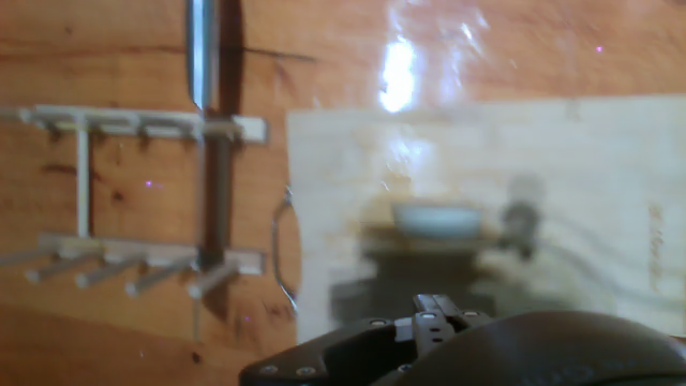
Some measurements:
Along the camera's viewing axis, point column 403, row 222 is 0.42 m out.
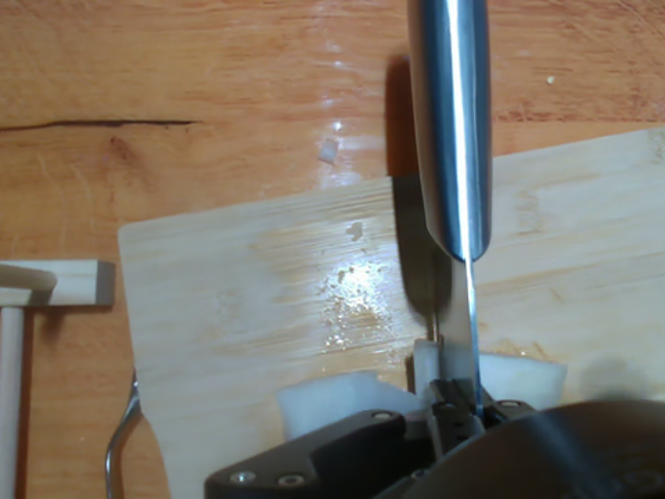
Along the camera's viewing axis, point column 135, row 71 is 0.30 m out.
